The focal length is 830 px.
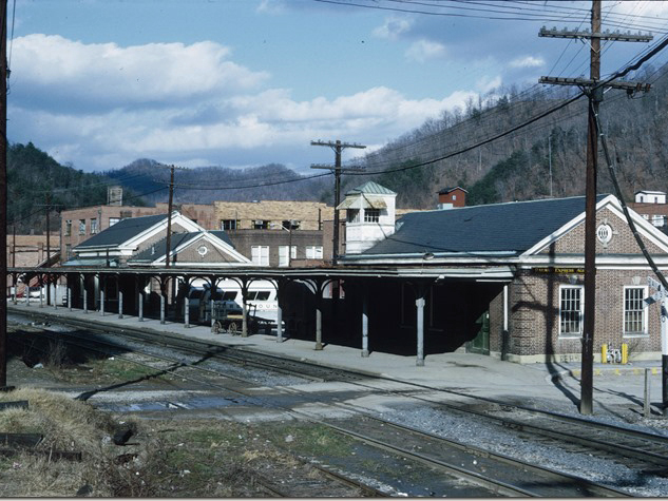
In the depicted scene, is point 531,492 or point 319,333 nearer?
point 531,492

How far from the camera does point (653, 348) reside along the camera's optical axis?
32008 mm

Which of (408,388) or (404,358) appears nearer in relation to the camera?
(408,388)

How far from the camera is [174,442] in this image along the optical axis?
1459cm

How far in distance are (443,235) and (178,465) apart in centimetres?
2488

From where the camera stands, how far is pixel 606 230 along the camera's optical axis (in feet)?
103

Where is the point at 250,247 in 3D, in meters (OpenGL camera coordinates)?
(-7.07, 0.27, -70.46)

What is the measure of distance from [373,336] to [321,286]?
5253 mm

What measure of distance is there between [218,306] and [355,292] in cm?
1022

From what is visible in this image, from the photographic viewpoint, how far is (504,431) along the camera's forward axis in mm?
16535

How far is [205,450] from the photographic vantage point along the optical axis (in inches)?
547

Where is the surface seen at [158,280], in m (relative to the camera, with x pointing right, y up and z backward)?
(-11.41, -1.93, -54.06)

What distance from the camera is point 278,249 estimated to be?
71.3m

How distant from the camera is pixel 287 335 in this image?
42.0m

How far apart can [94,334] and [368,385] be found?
21.6m

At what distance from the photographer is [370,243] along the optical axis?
41042 mm

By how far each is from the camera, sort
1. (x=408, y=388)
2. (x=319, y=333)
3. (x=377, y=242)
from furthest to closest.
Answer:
(x=377, y=242), (x=319, y=333), (x=408, y=388)

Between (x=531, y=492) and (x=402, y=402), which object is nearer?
(x=531, y=492)

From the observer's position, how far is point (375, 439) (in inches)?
604

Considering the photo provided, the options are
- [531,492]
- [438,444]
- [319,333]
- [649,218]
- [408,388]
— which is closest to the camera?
[531,492]

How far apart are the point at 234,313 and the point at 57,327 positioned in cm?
979

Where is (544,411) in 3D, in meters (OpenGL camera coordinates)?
(4.76, -3.66, -18.87)

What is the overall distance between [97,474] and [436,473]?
5039 millimetres
